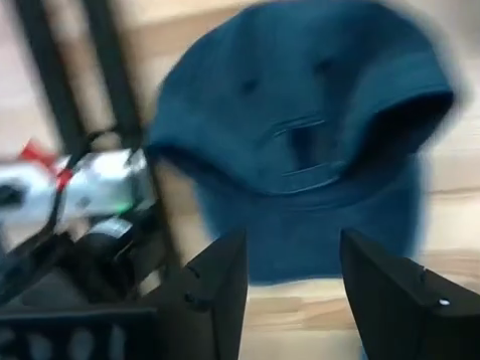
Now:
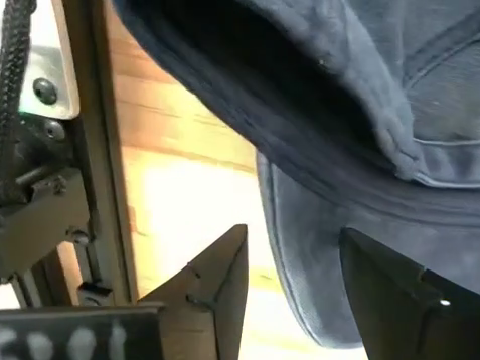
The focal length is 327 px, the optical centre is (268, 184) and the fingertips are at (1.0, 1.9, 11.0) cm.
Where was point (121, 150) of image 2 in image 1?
[176, 219]
